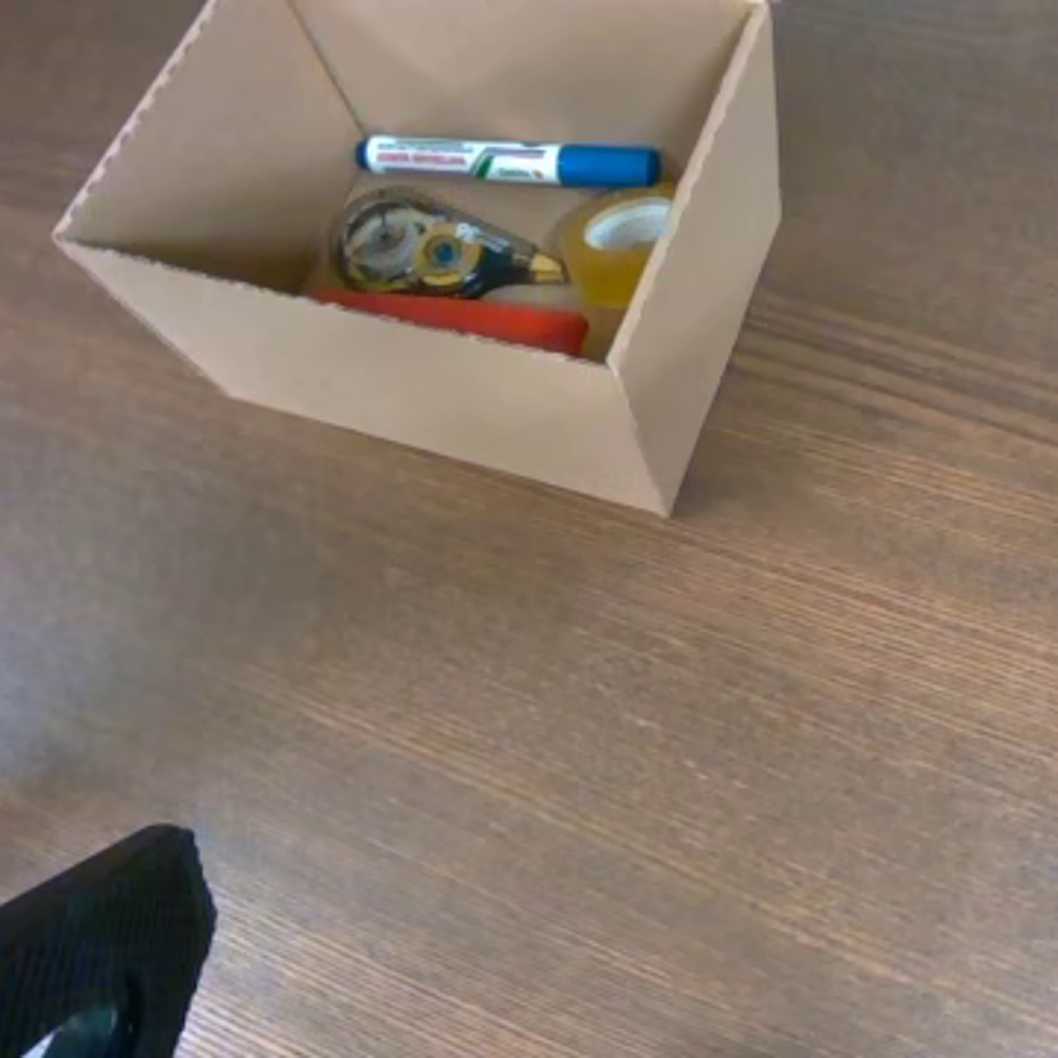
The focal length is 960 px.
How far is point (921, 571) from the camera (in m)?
0.319
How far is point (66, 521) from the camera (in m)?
0.376
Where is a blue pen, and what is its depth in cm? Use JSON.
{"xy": [512, 163], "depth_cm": 37.3}
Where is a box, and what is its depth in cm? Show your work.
Pixel: (192, 230)
Opposite edges: (141, 102), (757, 270)
Apparent span = √((757 - 141)² + (270 - 102)²) = 638 px
Physical span ≈ 21.1 cm
Distance from the camera = focal length · physical span / apparent span = 960 · 21.1 / 638 = 31.7 cm
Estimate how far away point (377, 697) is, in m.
0.330
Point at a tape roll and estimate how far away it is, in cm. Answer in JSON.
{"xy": [609, 233], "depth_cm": 36.1}
